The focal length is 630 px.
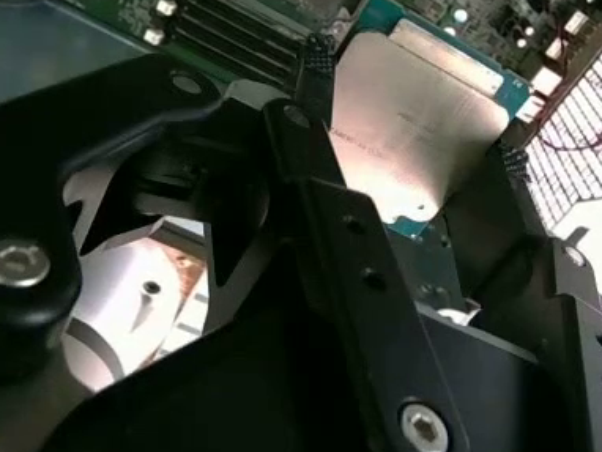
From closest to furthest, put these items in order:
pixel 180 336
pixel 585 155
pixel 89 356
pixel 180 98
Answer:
pixel 180 98
pixel 585 155
pixel 89 356
pixel 180 336

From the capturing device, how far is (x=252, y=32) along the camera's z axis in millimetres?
371

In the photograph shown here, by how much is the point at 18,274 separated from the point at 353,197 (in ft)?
0.150

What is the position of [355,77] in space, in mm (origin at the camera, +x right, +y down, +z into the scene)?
(12, -33, 138)

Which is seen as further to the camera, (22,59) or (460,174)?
(22,59)

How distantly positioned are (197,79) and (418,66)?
5.2 cm

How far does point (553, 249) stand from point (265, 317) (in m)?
0.063

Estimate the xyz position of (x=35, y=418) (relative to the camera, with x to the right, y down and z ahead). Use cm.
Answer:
(-2.6, 1.9, 6.5)

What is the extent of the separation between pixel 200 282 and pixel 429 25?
422 mm

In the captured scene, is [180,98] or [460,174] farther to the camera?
[460,174]

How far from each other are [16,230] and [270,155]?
42 mm

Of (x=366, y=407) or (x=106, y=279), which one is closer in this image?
(x=366, y=407)

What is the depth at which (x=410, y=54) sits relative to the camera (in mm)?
133

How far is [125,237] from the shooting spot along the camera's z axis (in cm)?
10.5

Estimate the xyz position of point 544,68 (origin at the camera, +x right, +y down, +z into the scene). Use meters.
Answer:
(0.140, -0.090, 0.342)

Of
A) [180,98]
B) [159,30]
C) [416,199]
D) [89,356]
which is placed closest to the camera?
[180,98]

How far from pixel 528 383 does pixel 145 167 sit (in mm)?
67

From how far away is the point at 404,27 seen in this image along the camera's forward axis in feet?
0.430

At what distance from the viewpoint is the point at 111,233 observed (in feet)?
0.340

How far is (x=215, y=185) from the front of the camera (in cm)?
10.7

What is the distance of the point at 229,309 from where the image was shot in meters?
0.100

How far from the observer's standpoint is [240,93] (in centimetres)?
11.9

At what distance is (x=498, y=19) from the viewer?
354 mm
